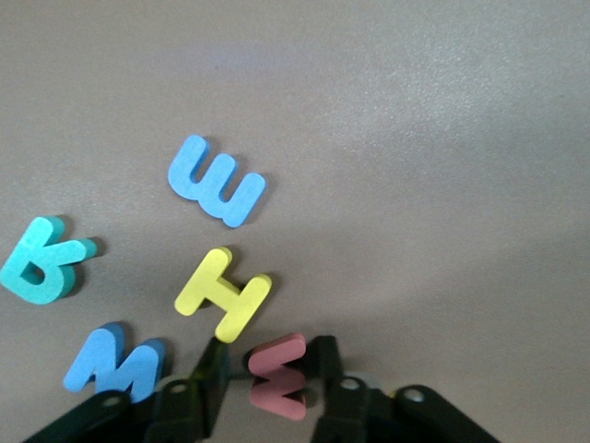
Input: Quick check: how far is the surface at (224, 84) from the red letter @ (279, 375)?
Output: 4.8 inches.
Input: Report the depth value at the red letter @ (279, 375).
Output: 5.9 inches.
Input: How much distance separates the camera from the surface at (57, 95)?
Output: 5.8 inches.
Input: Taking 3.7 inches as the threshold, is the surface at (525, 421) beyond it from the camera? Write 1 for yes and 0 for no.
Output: 1
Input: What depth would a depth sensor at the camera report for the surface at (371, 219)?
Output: 5.9 inches.
